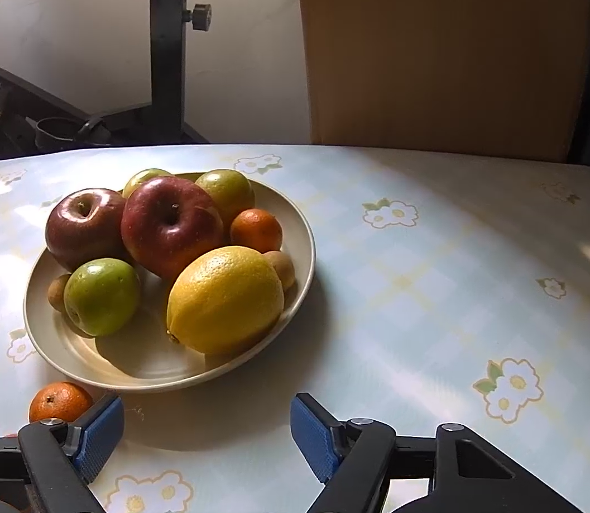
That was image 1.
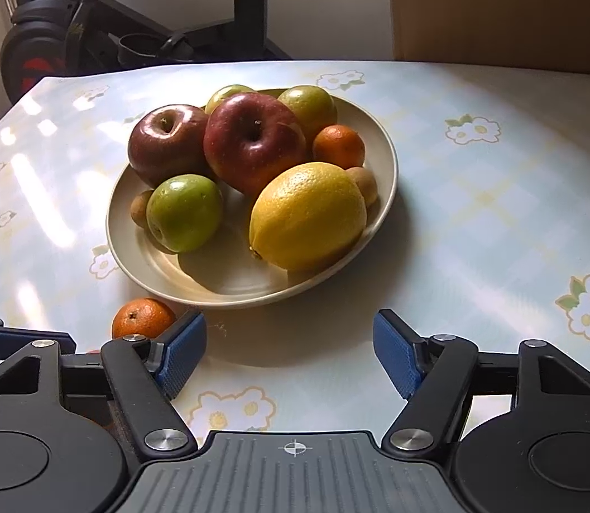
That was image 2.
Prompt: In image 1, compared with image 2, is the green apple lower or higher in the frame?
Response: Lower

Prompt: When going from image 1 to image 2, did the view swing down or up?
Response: Down

